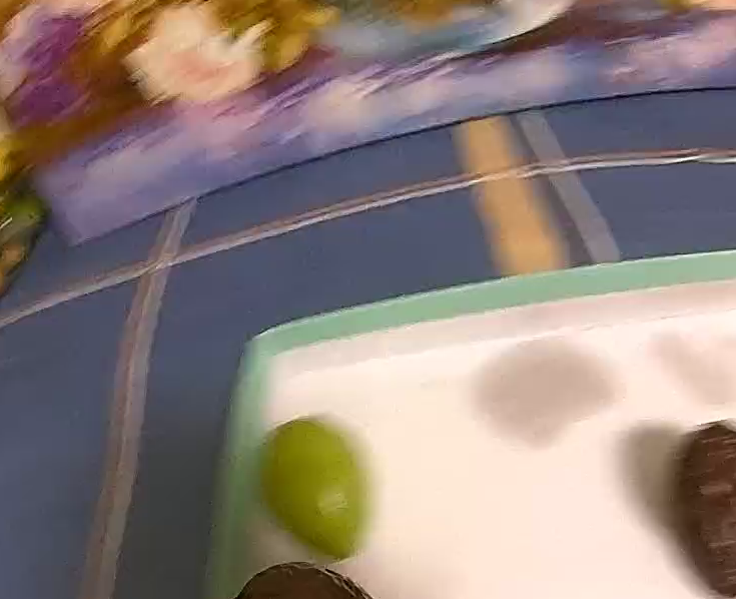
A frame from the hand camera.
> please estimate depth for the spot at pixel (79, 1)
About 34.0 cm.
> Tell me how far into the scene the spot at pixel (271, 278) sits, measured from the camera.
Roughly 33.0 cm.
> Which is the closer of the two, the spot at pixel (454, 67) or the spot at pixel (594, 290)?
The spot at pixel (594, 290) is closer.
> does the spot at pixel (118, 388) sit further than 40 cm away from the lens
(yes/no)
no
